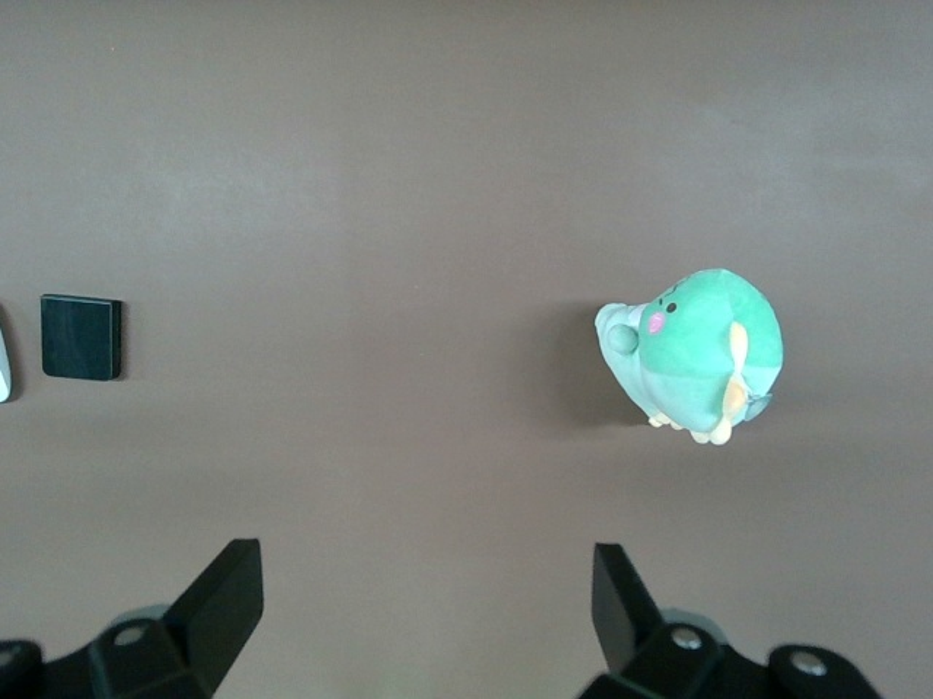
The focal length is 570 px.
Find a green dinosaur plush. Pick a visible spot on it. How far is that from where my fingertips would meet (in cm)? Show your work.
Where the fingertips would meet: at (432, 556), depth ≈ 16.4 cm
Green dinosaur plush: at (694, 356), depth ≈ 40.6 cm
Ahead = object depth − fingertip depth = 40.6 − 16.4 = 24.2 cm
Right of the fingertips ≈ 17.3 cm
Down from the fingertips ≈ -5.7 cm
Straight-line distance = √(ahead² + right² + down²) = √(24.2² + 17.3² + (-5.7)²) = 30.3 cm
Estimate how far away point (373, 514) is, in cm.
61.2
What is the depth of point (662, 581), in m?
0.62
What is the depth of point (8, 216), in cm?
56.6
